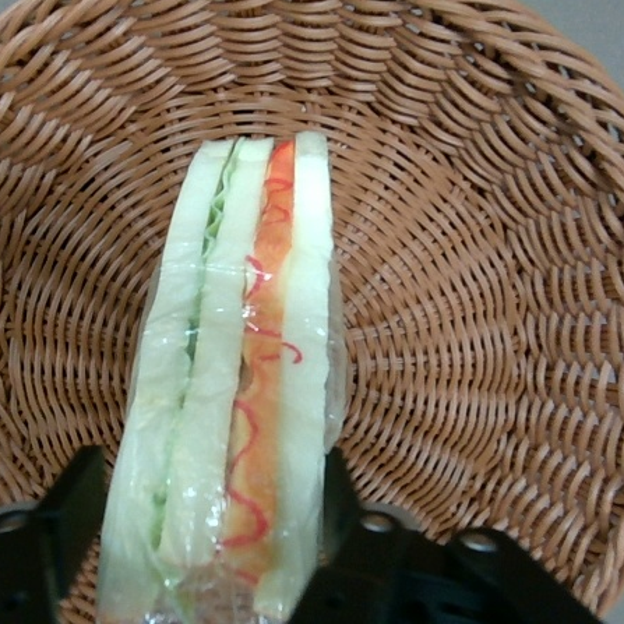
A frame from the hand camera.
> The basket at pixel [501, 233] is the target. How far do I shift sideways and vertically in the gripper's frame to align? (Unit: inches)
Move the gripper 4.4 in to the right and 2.7 in up.
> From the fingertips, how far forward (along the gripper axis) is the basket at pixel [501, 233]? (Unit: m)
Approx. 0.062 m.
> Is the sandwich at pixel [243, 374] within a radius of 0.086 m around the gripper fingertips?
yes
